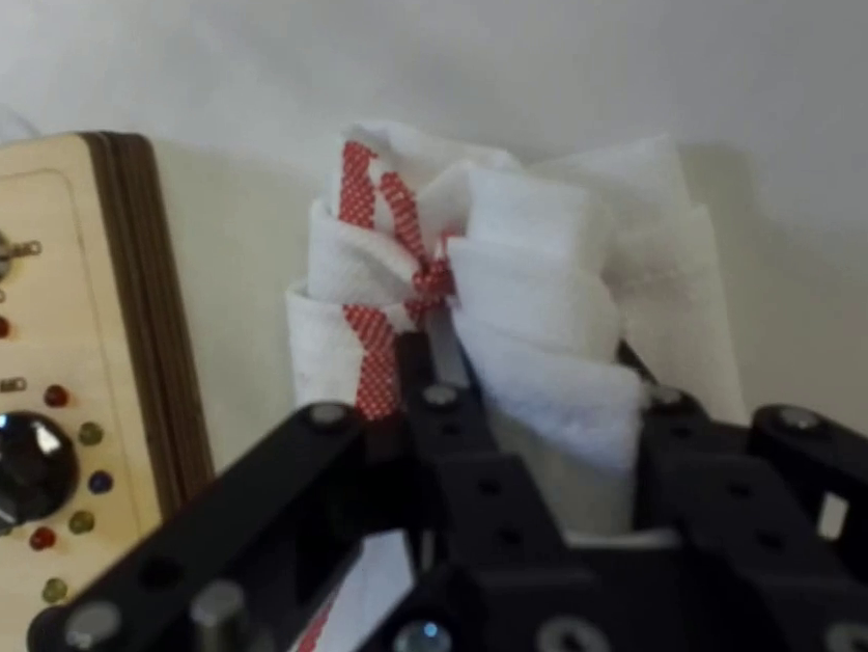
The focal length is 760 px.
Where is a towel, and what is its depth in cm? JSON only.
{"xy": [557, 248], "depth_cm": 13.5}
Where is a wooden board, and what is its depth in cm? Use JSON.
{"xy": [64, 191], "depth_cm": 17.3}
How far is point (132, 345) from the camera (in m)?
0.18
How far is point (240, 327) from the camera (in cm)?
19.9
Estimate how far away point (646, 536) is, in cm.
10.3
